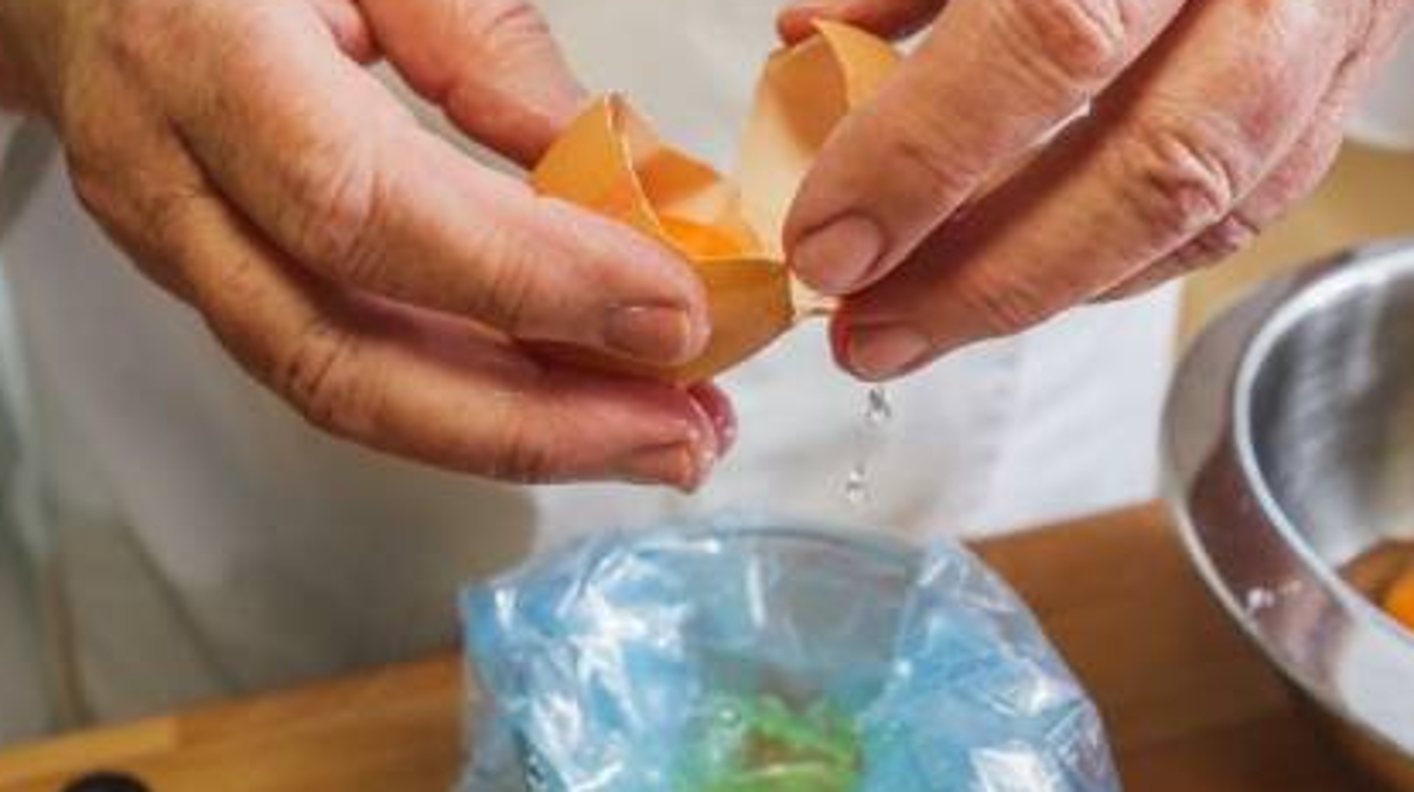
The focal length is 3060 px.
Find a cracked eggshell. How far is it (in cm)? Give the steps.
Position in the image: (718, 203)
Endpoints: (575, 360), (858, 32)
Apparent size = sqrt((858 - 575)^2 + (360 - 32)^2) = 433 px
Physical size ≈ 7.5 cm
Distance = focal length * physical size / apparent size = 3060 * 7.5 / 433 = 53.0 cm
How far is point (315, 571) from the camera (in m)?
0.723
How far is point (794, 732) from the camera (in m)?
0.540
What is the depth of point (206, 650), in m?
0.752
